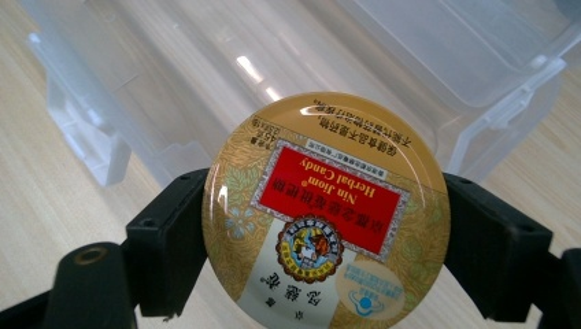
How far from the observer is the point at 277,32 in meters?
0.269

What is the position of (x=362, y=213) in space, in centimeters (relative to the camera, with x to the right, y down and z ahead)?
(1.9, 1.3, 7.8)

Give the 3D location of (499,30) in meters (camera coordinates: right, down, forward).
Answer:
(0.201, -0.128, 0.284)

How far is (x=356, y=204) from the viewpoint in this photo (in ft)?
0.256

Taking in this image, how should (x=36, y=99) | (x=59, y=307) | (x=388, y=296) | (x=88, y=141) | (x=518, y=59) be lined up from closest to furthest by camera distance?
1. (x=59, y=307)
2. (x=388, y=296)
3. (x=88, y=141)
4. (x=36, y=99)
5. (x=518, y=59)

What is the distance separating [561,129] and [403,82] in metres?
0.144

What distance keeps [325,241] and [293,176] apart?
0.019m

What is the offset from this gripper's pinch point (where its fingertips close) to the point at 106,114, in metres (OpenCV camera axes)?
(-0.093, -0.029, 0.023)

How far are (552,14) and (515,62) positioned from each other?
0.243 feet

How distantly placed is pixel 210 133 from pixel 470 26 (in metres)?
0.264

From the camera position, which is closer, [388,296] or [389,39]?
[388,296]

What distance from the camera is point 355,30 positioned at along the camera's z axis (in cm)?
27.4

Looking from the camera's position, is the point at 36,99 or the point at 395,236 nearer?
the point at 395,236

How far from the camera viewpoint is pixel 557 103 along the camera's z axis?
267 mm

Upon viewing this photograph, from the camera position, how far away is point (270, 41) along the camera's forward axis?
10.46 inches

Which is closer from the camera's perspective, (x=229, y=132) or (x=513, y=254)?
(x=513, y=254)

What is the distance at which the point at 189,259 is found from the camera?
0.250ft

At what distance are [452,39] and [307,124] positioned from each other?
0.270 metres

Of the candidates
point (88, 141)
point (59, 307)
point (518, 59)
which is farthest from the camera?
point (518, 59)

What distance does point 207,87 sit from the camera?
251 mm

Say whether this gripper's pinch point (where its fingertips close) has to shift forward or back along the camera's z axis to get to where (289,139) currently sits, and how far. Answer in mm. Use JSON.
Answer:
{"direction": "back", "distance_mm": 32}

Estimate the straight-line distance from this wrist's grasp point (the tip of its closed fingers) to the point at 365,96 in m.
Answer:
0.167

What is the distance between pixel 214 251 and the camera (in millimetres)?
80

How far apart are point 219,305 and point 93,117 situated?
0.477 ft

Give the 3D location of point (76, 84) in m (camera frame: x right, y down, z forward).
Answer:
(-0.098, -0.036, 0.135)

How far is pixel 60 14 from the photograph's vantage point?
0.857 feet

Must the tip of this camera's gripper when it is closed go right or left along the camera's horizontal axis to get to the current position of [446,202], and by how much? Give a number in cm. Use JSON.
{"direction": "right", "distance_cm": 3.3}
